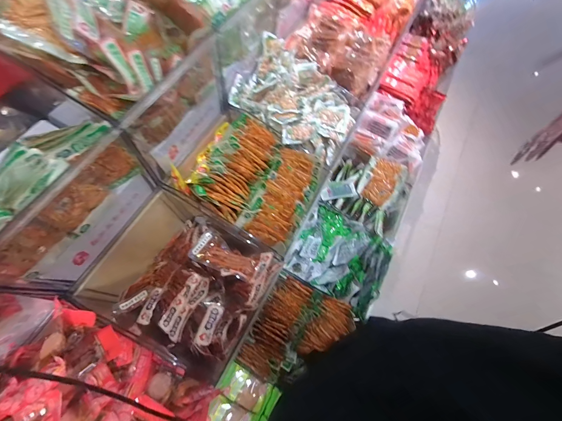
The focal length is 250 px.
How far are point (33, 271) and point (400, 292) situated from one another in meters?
1.940

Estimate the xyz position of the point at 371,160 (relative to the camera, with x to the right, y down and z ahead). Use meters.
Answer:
(0.318, -0.175, 0.878)

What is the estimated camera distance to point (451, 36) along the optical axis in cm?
126.9

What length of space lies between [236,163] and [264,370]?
0.485 meters

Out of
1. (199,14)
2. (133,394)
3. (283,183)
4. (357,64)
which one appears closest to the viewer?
(133,394)

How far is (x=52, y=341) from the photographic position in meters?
0.361

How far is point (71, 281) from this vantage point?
428 millimetres

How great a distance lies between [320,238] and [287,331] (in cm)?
28.8

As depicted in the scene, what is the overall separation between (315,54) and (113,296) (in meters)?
0.807

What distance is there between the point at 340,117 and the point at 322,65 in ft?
0.653

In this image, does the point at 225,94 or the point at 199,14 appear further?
the point at 225,94

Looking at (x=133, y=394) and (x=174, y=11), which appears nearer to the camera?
(x=133, y=394)

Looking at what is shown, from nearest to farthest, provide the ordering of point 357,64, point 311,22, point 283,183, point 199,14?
point 199,14, point 283,183, point 357,64, point 311,22

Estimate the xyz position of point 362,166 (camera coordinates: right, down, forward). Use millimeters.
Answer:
(295, -157, 898)

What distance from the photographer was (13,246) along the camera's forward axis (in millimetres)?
304

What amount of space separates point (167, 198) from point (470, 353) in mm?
636

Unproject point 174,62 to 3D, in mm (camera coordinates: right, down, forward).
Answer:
(-170, -237, 398)

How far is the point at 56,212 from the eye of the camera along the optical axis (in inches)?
13.16

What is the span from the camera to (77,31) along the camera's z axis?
314mm

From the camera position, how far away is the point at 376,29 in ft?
2.926

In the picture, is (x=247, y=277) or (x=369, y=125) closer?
(x=247, y=277)

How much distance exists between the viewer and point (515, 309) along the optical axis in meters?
1.556

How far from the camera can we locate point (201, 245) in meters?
0.519
